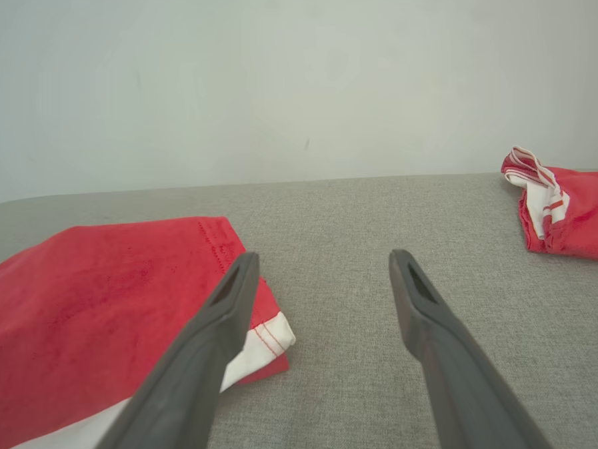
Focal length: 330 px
From the lens, the point at (421, 41) is about 47 cm away.
From the lens, the point at (407, 365) is about 18 cm away.
From the lens, the point at (540, 283) is about 21 cm away.
